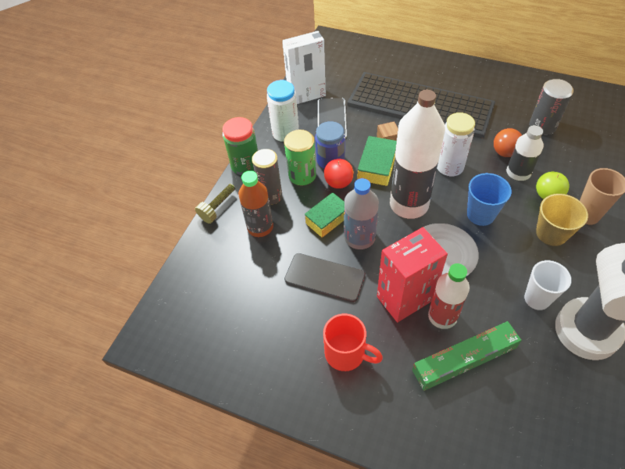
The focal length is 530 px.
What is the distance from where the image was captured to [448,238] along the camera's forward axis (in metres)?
1.146

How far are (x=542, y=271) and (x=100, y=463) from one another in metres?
1.376

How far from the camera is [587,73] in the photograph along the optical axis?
4.647ft

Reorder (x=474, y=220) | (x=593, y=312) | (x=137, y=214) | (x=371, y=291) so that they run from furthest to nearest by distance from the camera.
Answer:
(x=137, y=214)
(x=474, y=220)
(x=371, y=291)
(x=593, y=312)

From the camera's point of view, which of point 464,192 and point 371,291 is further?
point 464,192

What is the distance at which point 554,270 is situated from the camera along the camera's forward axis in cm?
101.6

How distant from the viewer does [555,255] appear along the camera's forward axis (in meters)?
1.117

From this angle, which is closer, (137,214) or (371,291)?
(371,291)

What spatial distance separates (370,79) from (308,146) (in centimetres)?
39.3

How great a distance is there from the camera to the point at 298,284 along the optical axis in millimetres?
1095

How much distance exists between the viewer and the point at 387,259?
93.8cm

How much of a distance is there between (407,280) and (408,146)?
0.874 feet

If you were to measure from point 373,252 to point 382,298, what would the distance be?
0.122m

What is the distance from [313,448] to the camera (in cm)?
93.1

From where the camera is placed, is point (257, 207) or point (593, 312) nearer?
point (593, 312)

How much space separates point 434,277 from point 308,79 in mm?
658

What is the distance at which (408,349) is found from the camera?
101.3 cm

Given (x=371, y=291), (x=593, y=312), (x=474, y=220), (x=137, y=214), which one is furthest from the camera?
(x=137, y=214)

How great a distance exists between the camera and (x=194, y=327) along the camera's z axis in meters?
1.059

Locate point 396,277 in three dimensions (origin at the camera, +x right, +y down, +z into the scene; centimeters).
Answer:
(14.8, 7.5, 93.9)

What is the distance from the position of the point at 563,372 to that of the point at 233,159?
81.1cm

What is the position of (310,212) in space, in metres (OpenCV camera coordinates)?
(-0.004, -0.049, 1.165)

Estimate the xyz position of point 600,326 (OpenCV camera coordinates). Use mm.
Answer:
(501, 160, 929)
